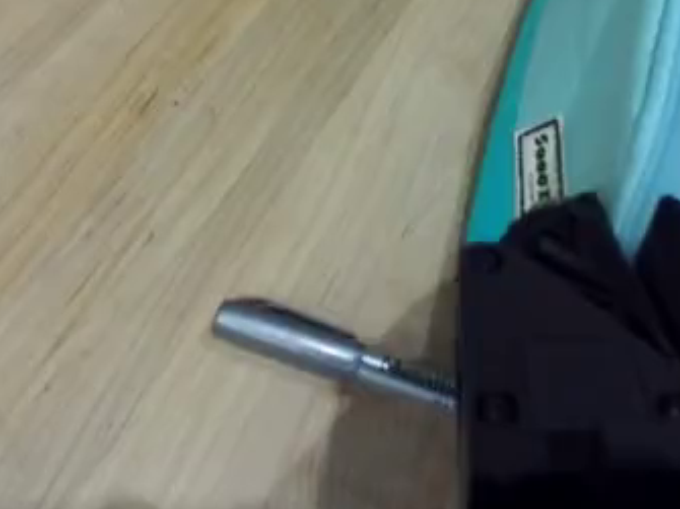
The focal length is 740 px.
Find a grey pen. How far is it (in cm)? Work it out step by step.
Position in the image: (299, 339)
Endpoints: (328, 378), (346, 330)
Size in the image = √((346 − 328)² + (378 − 330)²) = 51 px
Real size ≈ 1.5 cm
Depth = focal length × real size / size in the image = 740 × 1.5 / 51 = 21.8 cm
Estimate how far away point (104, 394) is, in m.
0.206
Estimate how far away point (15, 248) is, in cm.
21.7
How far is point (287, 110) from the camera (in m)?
0.267
